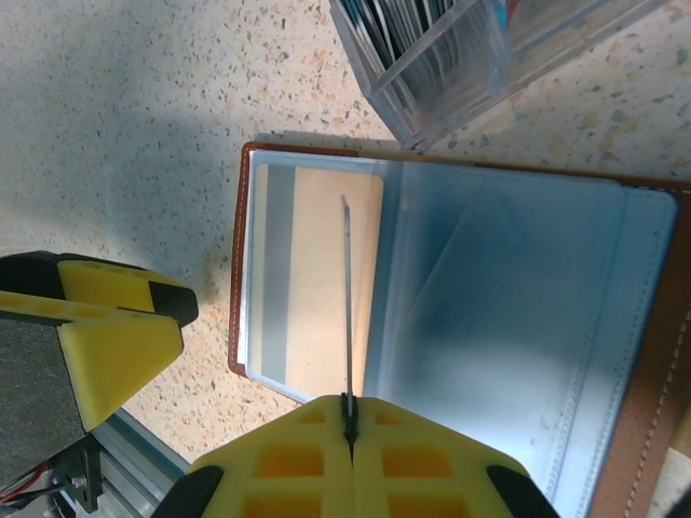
The spot at (347, 472) is at a depth of six centimetres.
The spot at (346, 440) is at a depth of seven centimetres.
The spot at (95, 414) is at a depth of thirteen centimetres.
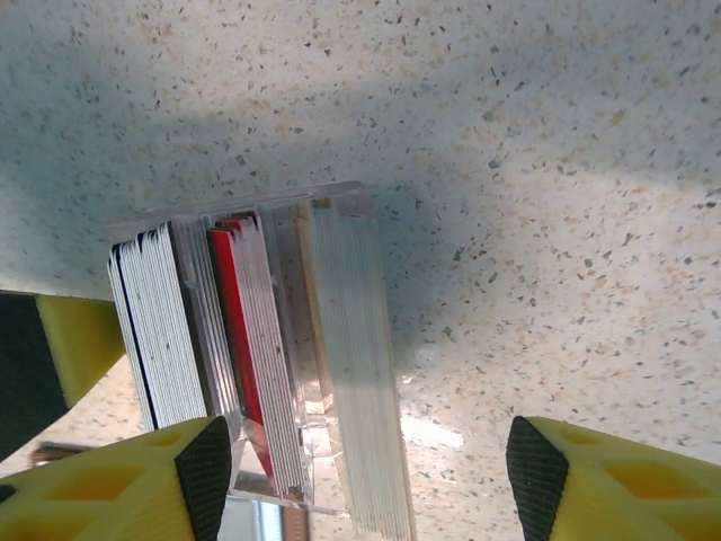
The spot at (82, 238) is at a depth of twenty-one centimetres.
The spot at (310, 63) is at a depth of seventeen centimetres.
The spot at (300, 120) is at a depth of eighteen centimetres.
